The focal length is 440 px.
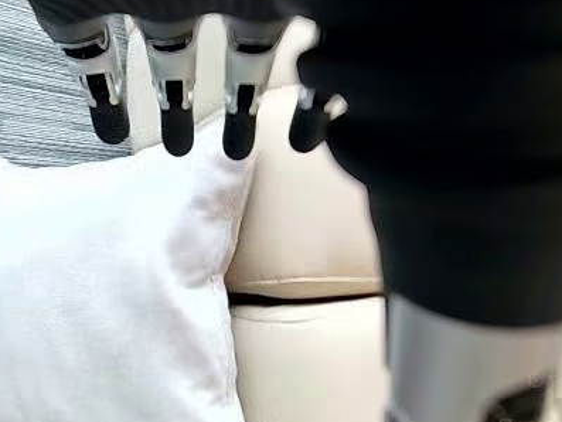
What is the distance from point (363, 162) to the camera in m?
0.058

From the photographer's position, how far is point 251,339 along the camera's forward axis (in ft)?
1.497

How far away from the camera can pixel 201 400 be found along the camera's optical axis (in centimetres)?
37.9

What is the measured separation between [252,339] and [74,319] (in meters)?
0.176

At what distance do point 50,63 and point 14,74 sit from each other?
0.055 meters

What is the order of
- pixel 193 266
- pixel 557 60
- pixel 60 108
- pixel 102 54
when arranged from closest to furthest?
pixel 557 60 < pixel 102 54 < pixel 193 266 < pixel 60 108

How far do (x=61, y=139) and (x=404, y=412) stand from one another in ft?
2.196

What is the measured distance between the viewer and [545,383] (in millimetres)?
60

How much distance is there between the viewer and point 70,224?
427mm

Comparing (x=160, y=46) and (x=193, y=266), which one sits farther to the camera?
(x=193, y=266)

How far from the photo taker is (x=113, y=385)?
1.275 feet

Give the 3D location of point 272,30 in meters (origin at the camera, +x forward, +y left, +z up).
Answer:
(0.106, 0.002, 0.043)

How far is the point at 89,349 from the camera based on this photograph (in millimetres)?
395

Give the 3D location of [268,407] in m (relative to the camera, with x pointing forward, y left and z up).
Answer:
(0.441, 0.013, -0.197)

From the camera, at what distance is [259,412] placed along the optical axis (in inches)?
17.44

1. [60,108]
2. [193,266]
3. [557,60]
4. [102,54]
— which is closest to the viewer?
[557,60]

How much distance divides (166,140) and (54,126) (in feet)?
1.757

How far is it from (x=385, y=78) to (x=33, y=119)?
0.672 meters

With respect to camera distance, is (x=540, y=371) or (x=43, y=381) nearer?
(x=540, y=371)

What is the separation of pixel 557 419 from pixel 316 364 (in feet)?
1.758

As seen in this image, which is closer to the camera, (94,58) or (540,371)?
(540,371)

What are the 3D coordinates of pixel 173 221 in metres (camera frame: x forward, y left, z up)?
(0.383, 0.095, -0.010)

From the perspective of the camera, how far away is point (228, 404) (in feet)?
1.264
